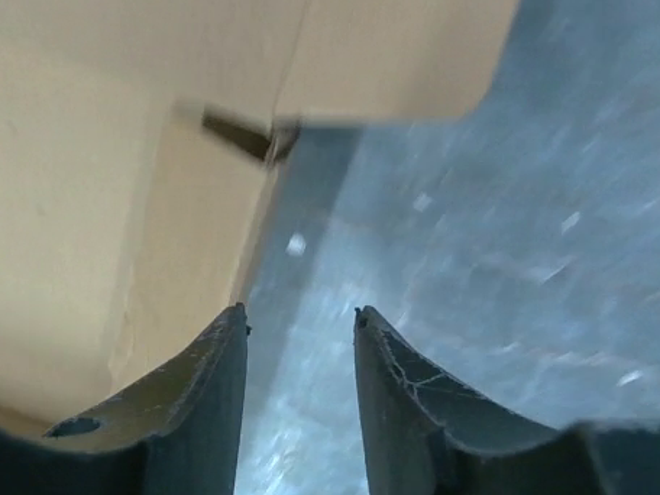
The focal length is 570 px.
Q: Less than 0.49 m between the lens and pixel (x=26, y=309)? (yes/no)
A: yes
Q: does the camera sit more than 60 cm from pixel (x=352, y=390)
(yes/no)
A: no
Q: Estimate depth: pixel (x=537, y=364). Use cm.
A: Roughly 25.0 cm from the viewpoint.
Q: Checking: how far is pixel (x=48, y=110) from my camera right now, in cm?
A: Maybe 21.9 cm.
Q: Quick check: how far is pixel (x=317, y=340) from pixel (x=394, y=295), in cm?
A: roughly 4.0 cm
